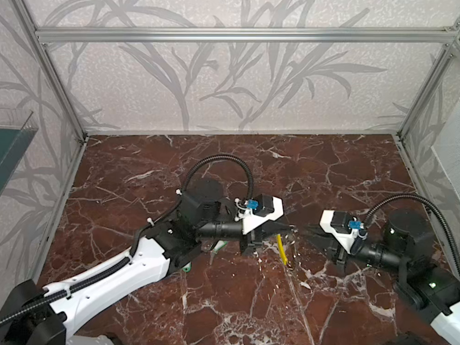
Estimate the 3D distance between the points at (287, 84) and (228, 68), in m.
0.21
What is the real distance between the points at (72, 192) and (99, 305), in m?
0.69
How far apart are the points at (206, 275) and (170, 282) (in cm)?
9.7
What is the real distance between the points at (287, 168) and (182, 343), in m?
0.61
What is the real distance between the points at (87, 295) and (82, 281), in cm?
2.2
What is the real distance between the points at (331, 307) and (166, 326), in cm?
41.3
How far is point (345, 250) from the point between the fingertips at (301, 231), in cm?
10.2
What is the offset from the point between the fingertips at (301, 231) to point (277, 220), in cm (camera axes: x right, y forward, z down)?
-6.5, -10.4, -3.9
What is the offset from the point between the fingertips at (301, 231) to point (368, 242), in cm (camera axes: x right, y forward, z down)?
10.5, -7.6, 0.5
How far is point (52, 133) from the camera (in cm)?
109.9
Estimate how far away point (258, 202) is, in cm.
57.6
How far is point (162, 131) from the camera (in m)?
1.27
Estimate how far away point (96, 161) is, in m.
1.16
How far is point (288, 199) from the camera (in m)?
1.07
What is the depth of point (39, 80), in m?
1.02
